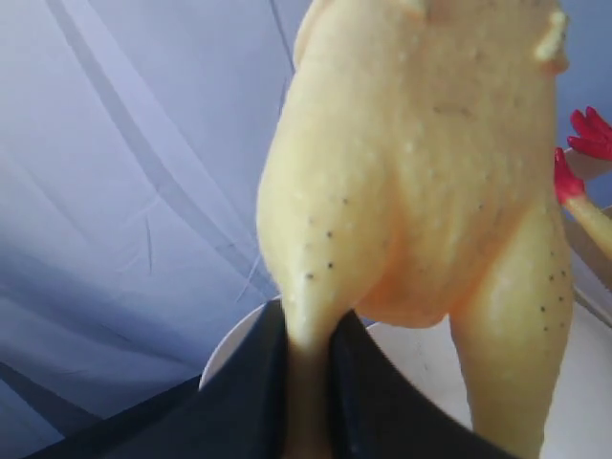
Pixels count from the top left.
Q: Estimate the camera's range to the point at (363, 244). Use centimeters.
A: 10.5 cm from the camera.
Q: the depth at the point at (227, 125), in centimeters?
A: Roughly 44.9 cm from the viewpoint.
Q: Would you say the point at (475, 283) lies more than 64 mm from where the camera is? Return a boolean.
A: true
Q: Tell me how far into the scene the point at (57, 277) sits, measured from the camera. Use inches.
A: Its depth is about 21.1 in.
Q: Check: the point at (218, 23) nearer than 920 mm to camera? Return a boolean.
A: true
